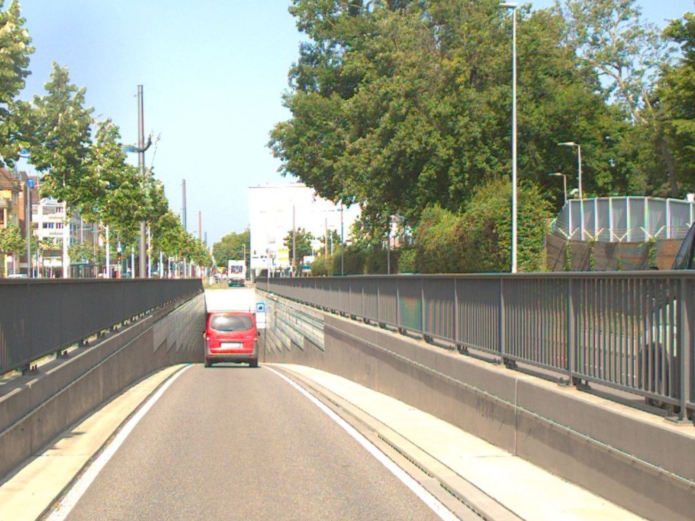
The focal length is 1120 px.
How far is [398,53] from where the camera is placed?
59.2 m

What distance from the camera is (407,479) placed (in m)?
9.73

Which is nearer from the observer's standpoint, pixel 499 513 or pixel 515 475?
pixel 499 513

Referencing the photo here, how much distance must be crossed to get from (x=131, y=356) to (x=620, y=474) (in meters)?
16.2

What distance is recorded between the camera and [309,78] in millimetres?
77545

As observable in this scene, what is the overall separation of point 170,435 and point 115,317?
31.5ft

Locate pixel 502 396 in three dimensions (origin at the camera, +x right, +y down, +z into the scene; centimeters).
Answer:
(163, 137, 1201)

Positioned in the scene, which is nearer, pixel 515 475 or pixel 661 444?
pixel 661 444

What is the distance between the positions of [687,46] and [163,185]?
81.5ft

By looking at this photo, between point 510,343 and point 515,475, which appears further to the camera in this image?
point 510,343

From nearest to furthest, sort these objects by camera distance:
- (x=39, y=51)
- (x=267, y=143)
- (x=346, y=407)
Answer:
(x=39, y=51), (x=346, y=407), (x=267, y=143)

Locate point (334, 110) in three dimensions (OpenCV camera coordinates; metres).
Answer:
(-0.84, -9.01, 71.28)

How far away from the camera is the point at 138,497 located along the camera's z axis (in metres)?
8.71

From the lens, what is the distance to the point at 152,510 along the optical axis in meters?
8.26

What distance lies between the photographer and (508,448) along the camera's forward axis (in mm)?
11605

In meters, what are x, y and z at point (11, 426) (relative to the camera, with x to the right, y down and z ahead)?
(-2.96, 1.39, 9.70)

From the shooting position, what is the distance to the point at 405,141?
57853 mm

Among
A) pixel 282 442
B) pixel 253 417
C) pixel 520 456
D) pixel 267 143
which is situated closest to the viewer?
pixel 520 456

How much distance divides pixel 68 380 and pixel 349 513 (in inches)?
249

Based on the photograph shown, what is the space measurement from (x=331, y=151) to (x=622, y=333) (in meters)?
64.4

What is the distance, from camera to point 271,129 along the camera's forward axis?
72.2 meters

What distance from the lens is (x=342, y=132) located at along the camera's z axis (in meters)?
66.4

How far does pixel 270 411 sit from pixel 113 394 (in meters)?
3.90
